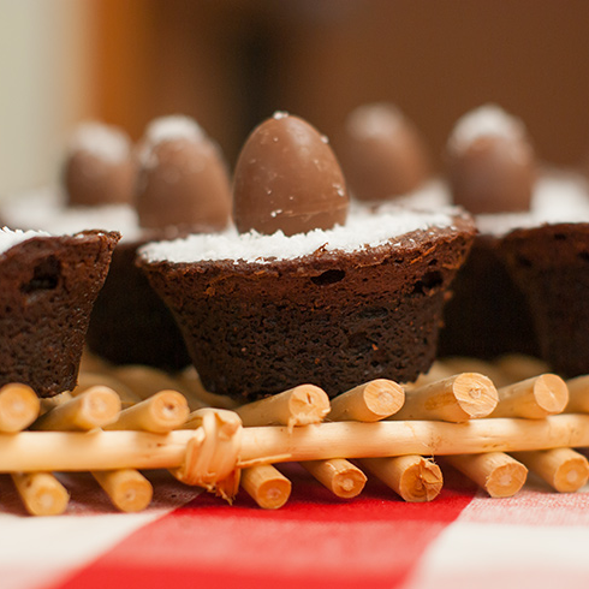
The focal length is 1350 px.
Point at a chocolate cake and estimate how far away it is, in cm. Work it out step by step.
Position in the image: (308, 277)
Endpoints: (149, 279), (454, 272)
Apparent size = √((454 - 149)² + (279 - 272)²) = 305 px
Real size ≈ 6.4 cm
Distance from the camera = focal length · real size / apparent size = 1350 · 6.4 / 305 = 28.3 cm
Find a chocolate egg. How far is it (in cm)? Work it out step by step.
Position in the image: (287, 179)
Endpoints: (269, 119), (303, 232)
Apparent size = √((303 - 269)² + (232 - 119)²) = 118 px
Real size ≈ 2.5 cm
Distance from the camera = focal length · real size / apparent size = 1350 · 2.5 / 118 = 28.6 cm
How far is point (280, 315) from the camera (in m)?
0.28
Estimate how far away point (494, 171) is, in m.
0.36
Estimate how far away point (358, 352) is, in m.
0.28
